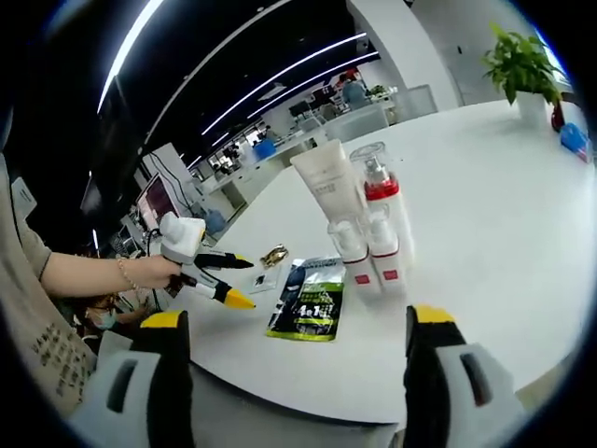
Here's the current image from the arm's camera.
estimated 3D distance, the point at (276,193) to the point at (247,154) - 93 inches.
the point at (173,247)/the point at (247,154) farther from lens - The point at (247,154).
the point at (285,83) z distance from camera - 175 inches.
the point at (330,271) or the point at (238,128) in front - The point at (330,271).
